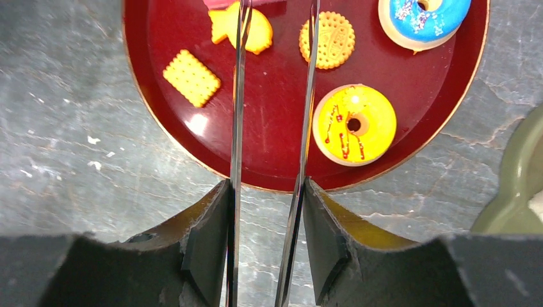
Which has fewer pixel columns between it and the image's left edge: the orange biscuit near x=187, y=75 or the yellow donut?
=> The orange biscuit
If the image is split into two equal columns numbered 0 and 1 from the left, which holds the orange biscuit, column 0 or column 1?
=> Column 0
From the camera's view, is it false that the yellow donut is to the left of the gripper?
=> Yes
